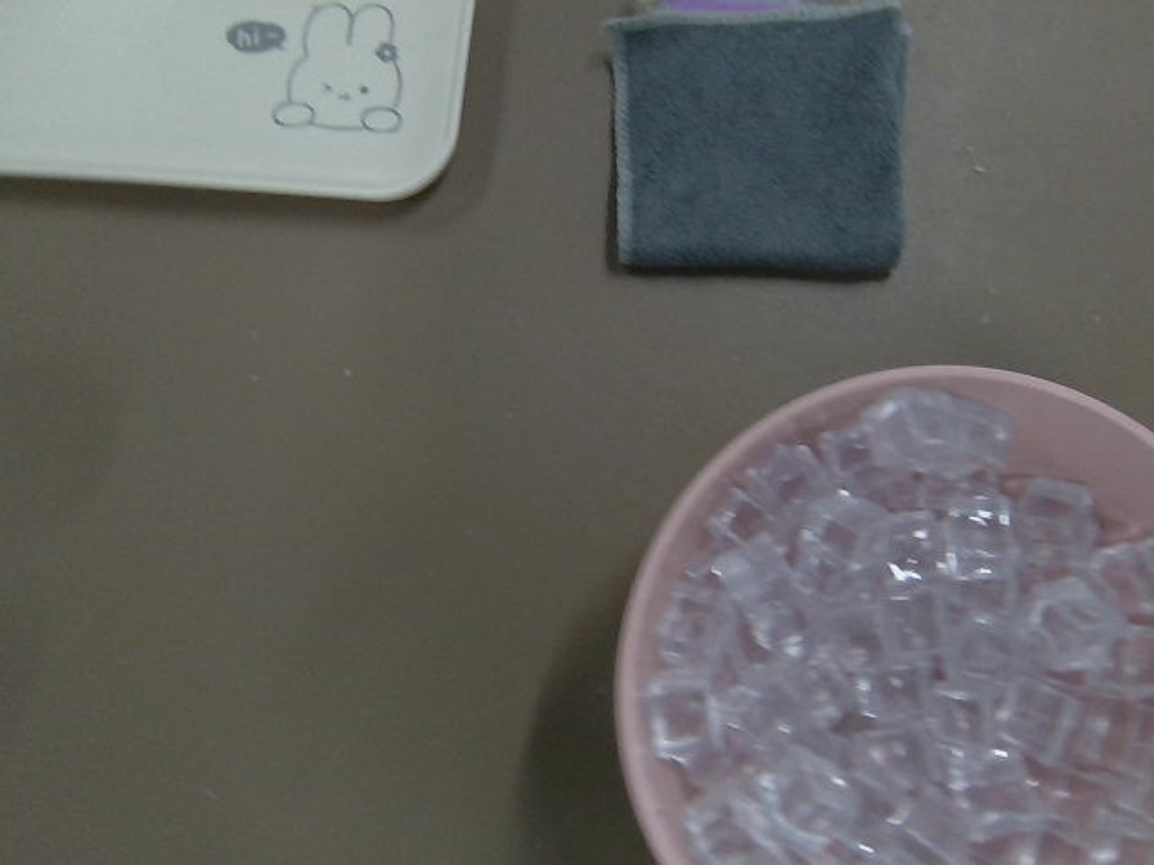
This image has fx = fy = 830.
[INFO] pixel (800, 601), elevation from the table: 2.1 inches
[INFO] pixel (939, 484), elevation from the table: 2.5 inches
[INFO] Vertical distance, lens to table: 14.2 inches
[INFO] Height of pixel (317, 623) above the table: 0.0 inches
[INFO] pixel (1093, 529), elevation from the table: 2.7 inches
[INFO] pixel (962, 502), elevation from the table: 2.4 inches
